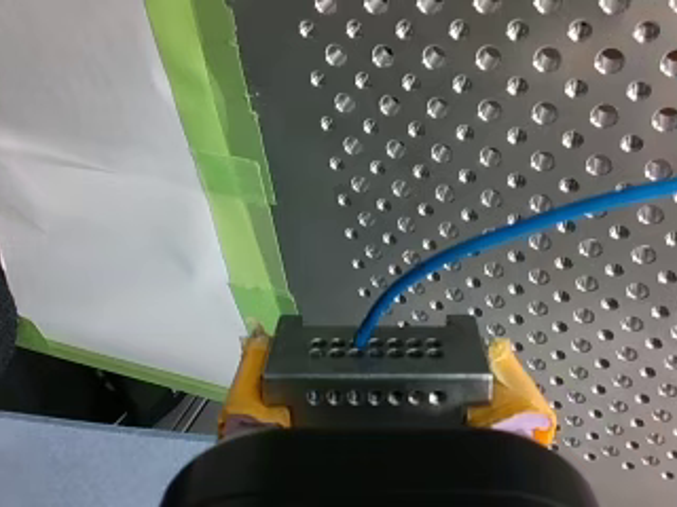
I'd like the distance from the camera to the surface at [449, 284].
30.6 centimetres.
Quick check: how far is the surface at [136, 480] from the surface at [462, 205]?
40.3 centimetres
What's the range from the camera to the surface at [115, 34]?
Roughly 29.7 centimetres from the viewpoint.
